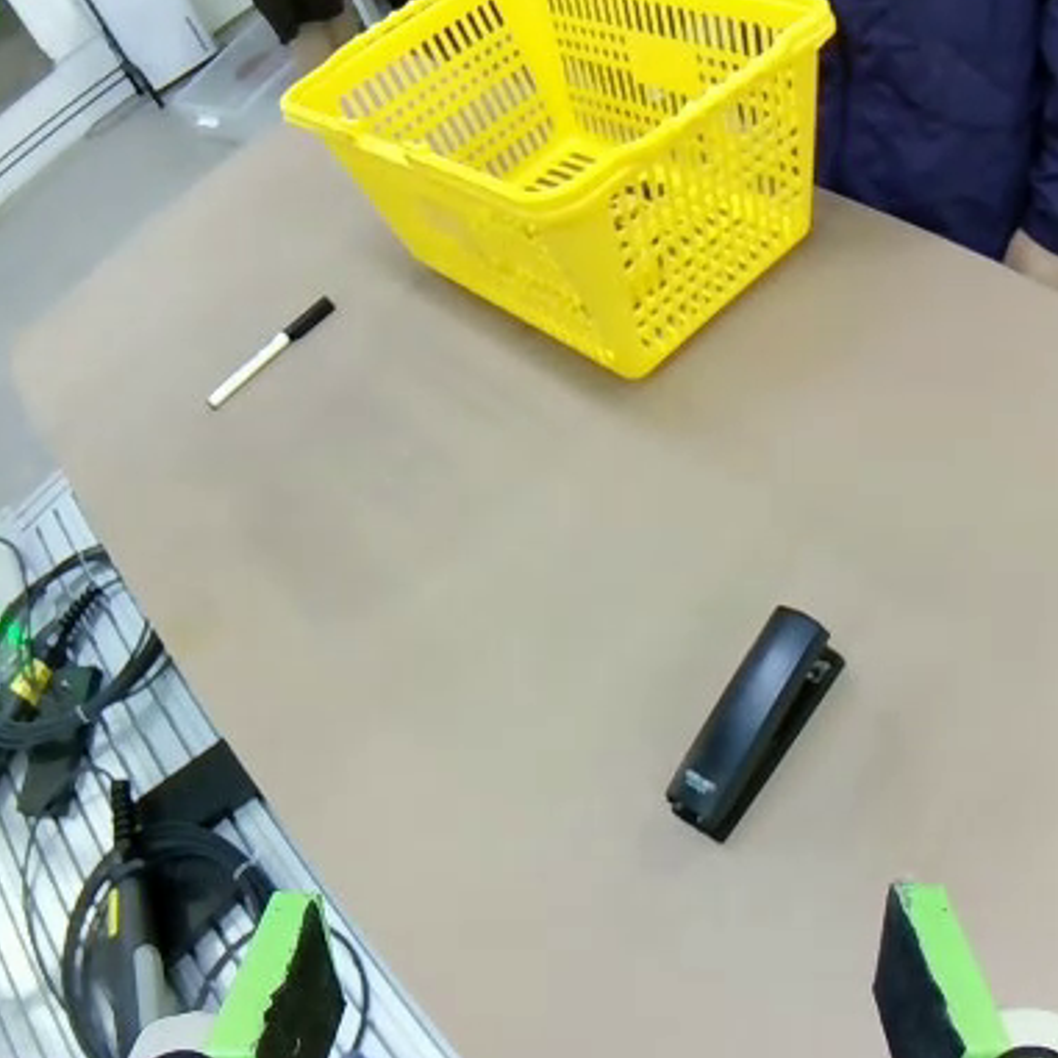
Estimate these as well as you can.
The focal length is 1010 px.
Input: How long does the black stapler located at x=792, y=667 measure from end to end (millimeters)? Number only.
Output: 114
